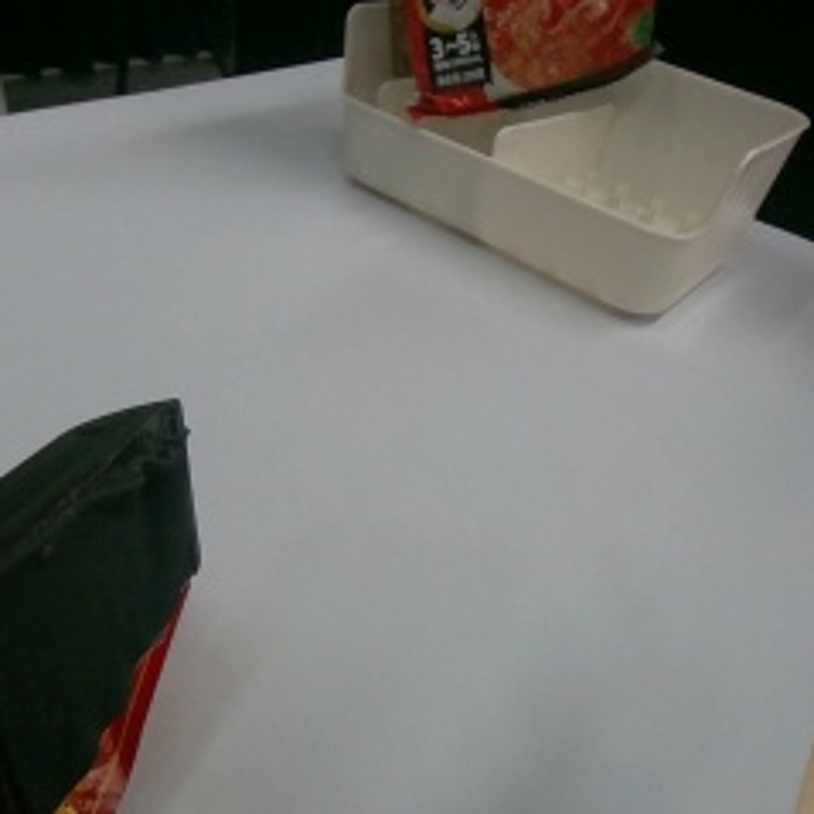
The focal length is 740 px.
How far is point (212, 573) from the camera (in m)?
0.213
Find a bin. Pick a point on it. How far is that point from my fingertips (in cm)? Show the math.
Where the fingertips would meet: at (543, 458), depth: about 11.4 cm
Bin: at (573, 161), depth: about 45.0 cm
Forward = object depth - fingertip depth = 45.0 - 11.4 = 33.6 cm
Right of the fingertips: about 4.7 cm
Down from the fingertips: about -15.8 cm
Distance = sqrt(forward^2 + right^2 + down^2) = sqrt(33.6^2 + 4.7^2 + (-15.8)^2) = 37.4 cm
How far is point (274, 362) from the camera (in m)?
0.294
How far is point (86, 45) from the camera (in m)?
2.161
